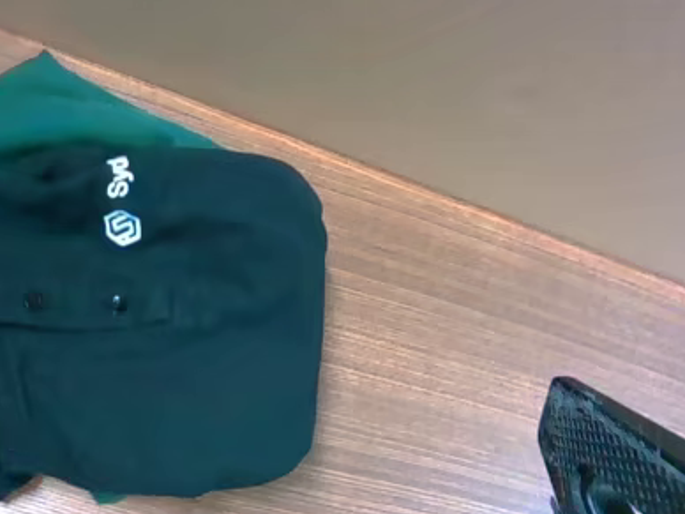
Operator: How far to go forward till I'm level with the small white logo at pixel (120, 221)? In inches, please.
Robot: About 8.9 in.
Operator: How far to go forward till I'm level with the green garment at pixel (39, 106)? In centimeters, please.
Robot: 30.8 cm.
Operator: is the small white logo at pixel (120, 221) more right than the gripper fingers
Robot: no
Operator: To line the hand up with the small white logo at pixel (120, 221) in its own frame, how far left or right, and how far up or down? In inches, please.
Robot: You'd move 3.4 in left and 3.4 in down.
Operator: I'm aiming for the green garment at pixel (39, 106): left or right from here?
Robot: That's left.
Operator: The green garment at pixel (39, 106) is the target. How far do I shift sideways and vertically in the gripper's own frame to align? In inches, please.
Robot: Move 6.2 in left and 1.6 in down.
